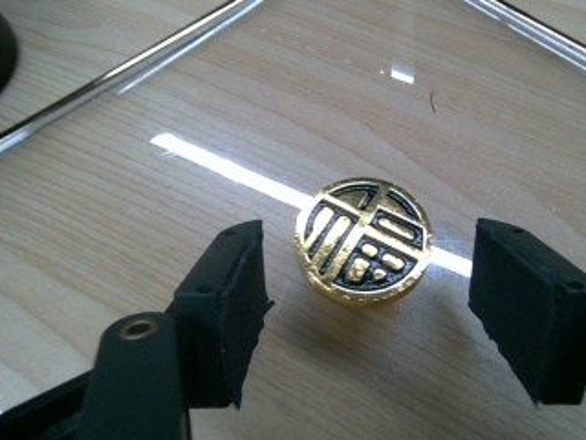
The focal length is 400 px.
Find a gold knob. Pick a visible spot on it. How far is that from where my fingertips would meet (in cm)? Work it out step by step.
Where the fingertips would meet: pixel (366, 243), depth: about 11.2 cm
Gold knob: pixel (363, 241), depth: about 10.4 cm
Forward = object depth - fingertip depth = 10.4 - 11.2 = -0.8 cm
Right of the fingertips: about -0.1 cm
Down from the fingertips: about -0.1 cm
Distance = sqrt(forward^2 + right^2 + down^2) = sqrt((-0.8)^2 + (-0.1)^2 + (-0.1)^2) = 0.8 cm
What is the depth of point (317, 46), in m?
0.166
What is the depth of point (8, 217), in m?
0.131
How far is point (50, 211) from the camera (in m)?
0.132
